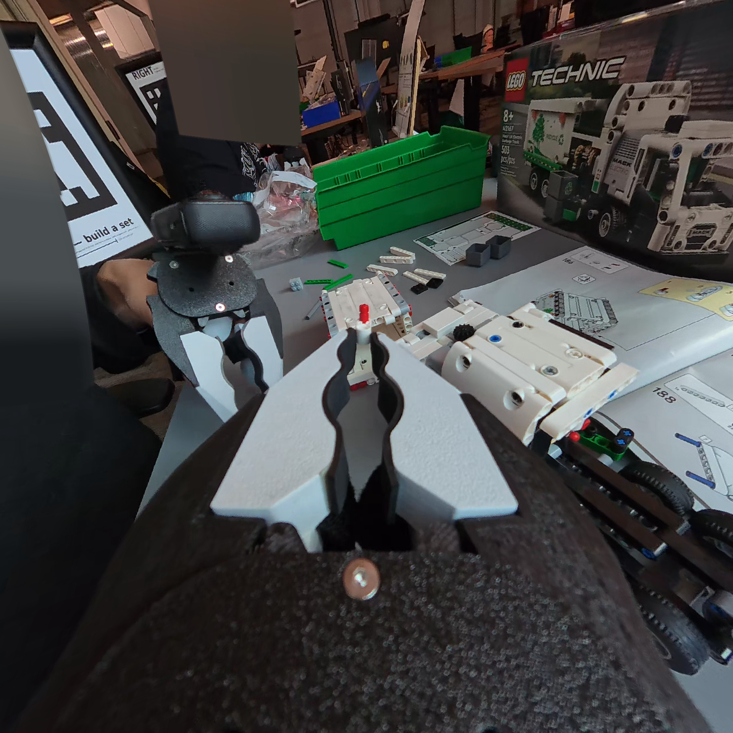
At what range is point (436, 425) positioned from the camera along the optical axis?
0.084 meters

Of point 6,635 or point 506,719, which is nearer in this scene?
point 506,719

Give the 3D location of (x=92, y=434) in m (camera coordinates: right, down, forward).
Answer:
(-0.242, 0.060, 0.272)

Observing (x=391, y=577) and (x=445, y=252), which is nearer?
(x=391, y=577)

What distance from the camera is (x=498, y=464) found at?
73mm

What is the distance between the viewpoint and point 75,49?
3.551m

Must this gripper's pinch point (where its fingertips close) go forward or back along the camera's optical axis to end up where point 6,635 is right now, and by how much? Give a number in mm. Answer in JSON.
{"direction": "forward", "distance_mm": 28}

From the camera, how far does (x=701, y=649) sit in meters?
0.118

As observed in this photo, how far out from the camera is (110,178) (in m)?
0.526

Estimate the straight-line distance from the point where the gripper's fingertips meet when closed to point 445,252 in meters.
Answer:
0.354

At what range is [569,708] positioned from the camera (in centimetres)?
3.8

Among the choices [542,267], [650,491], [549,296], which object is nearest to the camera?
[650,491]

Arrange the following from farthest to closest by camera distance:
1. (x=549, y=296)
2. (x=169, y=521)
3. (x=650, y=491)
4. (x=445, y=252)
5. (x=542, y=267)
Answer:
(x=445, y=252) > (x=542, y=267) > (x=549, y=296) > (x=650, y=491) > (x=169, y=521)

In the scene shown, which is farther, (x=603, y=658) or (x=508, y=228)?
(x=508, y=228)

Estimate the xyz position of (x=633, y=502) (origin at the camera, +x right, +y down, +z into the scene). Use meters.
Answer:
(0.132, 0.067, 0.152)

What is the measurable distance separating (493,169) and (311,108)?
7.900 ft

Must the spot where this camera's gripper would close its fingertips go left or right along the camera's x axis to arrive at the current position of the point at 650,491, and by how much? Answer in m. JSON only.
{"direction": "right", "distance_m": 0.151}

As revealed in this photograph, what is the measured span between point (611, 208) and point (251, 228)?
37.7 cm

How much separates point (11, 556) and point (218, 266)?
0.757 feet

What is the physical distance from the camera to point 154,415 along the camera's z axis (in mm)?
469

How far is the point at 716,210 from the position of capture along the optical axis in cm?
25.4

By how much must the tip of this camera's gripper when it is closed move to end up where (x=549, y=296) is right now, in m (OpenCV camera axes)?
(0.191, -0.057, 0.167)

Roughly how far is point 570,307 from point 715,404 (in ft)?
0.430

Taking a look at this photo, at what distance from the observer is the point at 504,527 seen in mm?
60

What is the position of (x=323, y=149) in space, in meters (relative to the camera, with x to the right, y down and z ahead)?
(-0.338, -1.709, 2.417)

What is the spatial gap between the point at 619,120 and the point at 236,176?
3.433ft

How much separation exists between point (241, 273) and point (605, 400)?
0.848ft
